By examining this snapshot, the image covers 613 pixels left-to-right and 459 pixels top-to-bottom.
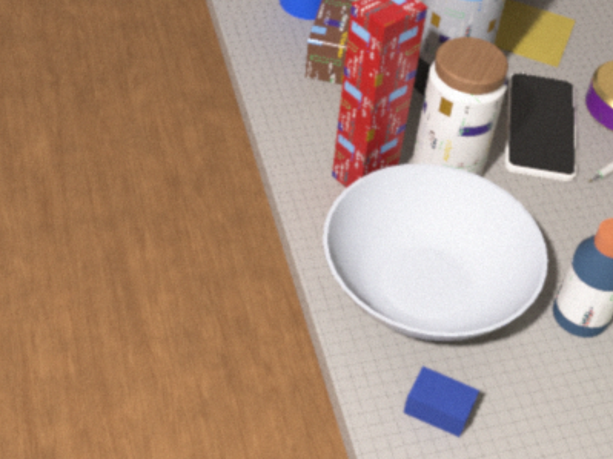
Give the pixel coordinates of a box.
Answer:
(377,82)

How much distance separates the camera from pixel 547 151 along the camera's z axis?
37.87 inches

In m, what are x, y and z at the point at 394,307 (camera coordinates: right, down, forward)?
(0.072, 0.064, 0.829)

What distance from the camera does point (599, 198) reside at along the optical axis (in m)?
0.936

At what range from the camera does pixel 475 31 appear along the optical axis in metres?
0.944

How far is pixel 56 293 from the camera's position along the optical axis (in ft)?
6.232

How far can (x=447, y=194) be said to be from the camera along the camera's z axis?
34.60 inches

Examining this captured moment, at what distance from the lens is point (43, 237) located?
1987mm

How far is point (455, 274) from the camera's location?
858mm

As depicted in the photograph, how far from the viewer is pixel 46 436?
5.589 feet
